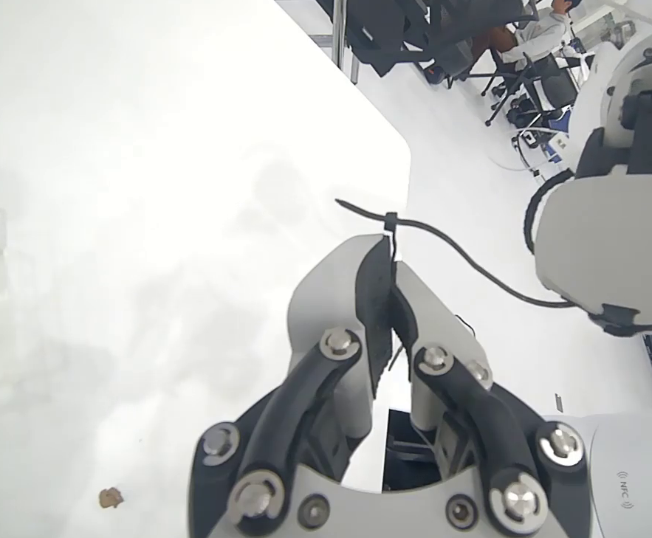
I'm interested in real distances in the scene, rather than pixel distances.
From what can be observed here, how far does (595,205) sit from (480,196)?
2.833 m

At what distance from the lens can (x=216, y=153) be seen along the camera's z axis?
0.357 m

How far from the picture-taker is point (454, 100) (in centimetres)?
287.9

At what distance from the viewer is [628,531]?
0.307 meters

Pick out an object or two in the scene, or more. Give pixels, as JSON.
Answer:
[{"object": "black zip tie", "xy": [459, 251]}]

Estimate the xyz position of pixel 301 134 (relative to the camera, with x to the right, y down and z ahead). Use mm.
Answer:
(-30, -167, 446)

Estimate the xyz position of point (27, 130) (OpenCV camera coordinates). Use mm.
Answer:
(-201, -94, 261)

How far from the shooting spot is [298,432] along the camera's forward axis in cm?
7.2

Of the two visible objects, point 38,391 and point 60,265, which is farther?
point 60,265

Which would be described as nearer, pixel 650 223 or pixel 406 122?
pixel 650 223

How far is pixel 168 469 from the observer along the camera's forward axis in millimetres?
255

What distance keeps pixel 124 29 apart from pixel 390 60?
884mm

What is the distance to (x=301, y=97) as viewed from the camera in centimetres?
46.9

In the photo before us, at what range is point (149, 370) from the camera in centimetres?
26.7

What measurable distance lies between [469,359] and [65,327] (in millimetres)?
255

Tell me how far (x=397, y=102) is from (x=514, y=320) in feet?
5.572

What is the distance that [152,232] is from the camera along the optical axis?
29.6 centimetres

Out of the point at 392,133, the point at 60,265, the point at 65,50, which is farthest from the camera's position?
the point at 392,133
